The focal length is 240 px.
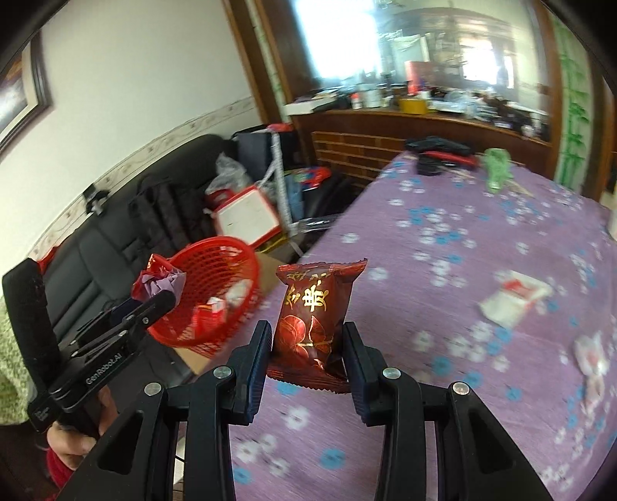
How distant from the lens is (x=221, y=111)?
3.995ft

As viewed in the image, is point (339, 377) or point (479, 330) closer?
point (339, 377)

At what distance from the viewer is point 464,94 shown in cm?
50.8

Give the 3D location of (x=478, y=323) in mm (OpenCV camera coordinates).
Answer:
(208, 68, 219)

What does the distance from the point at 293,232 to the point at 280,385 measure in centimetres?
69.0

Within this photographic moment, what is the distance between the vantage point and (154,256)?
0.655ft

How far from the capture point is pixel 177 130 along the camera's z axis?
1.073m

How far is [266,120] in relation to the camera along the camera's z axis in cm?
122.7

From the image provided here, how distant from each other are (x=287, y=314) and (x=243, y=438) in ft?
0.590

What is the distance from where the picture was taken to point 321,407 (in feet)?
0.680

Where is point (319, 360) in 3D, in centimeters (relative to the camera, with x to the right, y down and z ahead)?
(0.7, 4.3, 10.1)

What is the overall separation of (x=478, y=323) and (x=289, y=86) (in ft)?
4.187

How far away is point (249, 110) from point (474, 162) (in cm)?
146.7

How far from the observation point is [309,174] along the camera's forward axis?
3.480 feet

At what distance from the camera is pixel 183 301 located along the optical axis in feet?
1.331

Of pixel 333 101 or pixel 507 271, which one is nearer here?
pixel 507 271

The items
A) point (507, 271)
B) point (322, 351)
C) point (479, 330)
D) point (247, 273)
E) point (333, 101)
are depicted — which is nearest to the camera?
point (322, 351)

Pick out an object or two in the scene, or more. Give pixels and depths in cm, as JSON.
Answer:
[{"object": "purple flowered tablecloth", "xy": [444, 231], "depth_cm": 33.6}, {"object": "black sofa", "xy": [127, 231], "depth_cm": 86.4}, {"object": "green cloth", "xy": [496, 170], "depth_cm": 38.5}, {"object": "dark red snack packet", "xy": [314, 320], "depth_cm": 10.5}]
